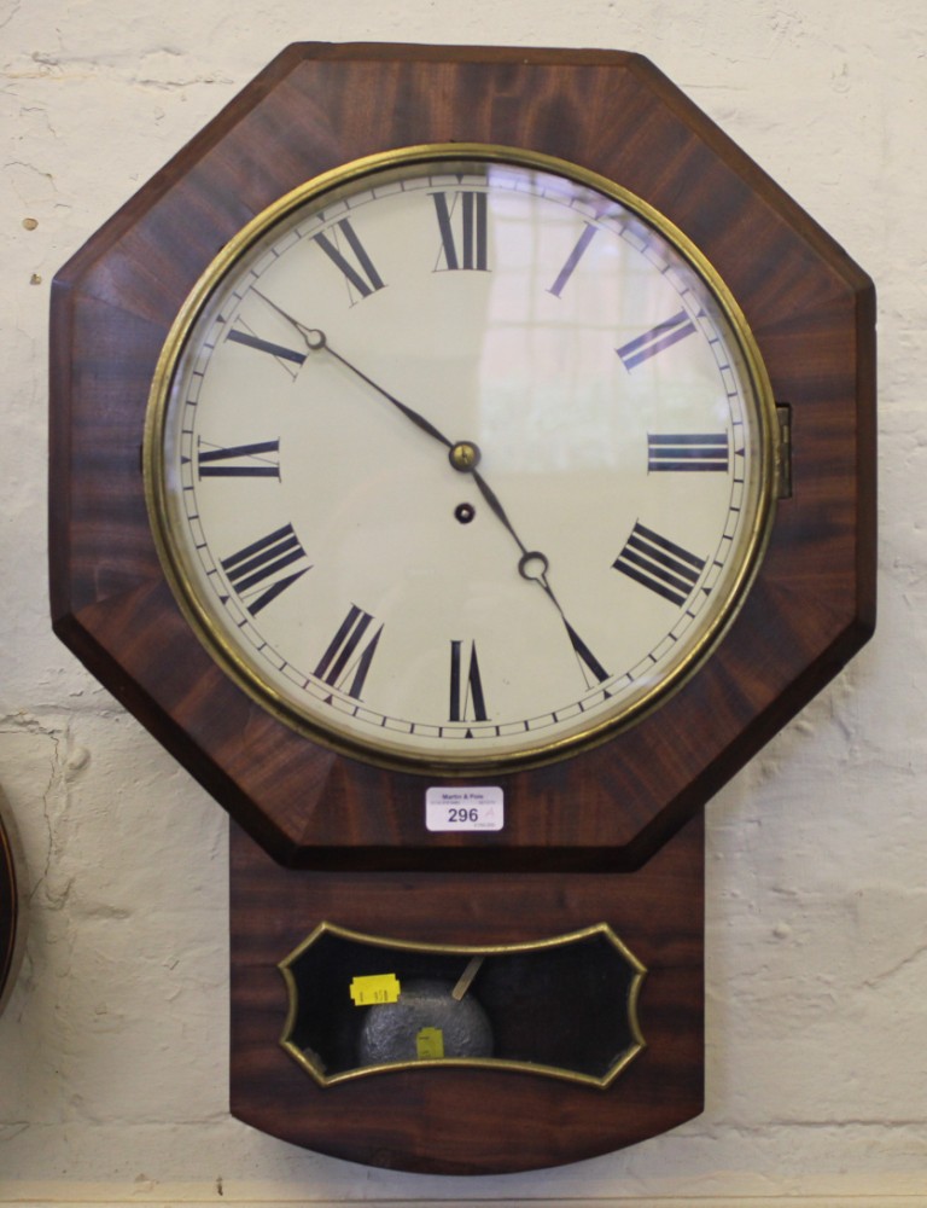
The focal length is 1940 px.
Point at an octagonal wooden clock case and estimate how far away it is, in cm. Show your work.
Position in the image: (465, 568)
Edges: (456, 52), (473, 1168)
Apparent size = √((473 - 456)² + (1168 - 52)²) = 1116 px
True size ≈ 57.3 cm
Distance = focal length · true size / apparent size = 1940 · 57.3 / 1116 = 99.6 cm
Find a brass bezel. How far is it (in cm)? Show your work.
Position in the image: (394, 751)
Edges: (225, 669), (703, 254)
Apparent size = √((703 - 225)² + (669 - 254)²) = 633 px
True size ≈ 32.1 cm
Distance = focal length · true size / apparent size = 1940 · 32.1 / 633 = 98.4 cm
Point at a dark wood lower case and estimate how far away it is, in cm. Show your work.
Position in the image: (470, 1095)
Edges: (234, 1022), (701, 1004)
Apparent size = √((701 - 234)² + (1022 - 1004)²) = 467 px
True size ≈ 25.3 cm
Distance = focal length · true size / apparent size = 1940 · 25.3 / 467 = 105.1 cm
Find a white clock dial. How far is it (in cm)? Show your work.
Position in the image: (460, 460)
Edges: (146, 470), (769, 441)
Apparent size = √((769 - 146)² + (470 - 441)²) = 624 px
True size ≈ 32.1 cm
Distance = focal length · true size / apparent size = 1940 · 32.1 / 624 = 99.8 cm
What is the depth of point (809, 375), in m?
0.989
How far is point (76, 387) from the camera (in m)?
0.986
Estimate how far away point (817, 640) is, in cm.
98.3
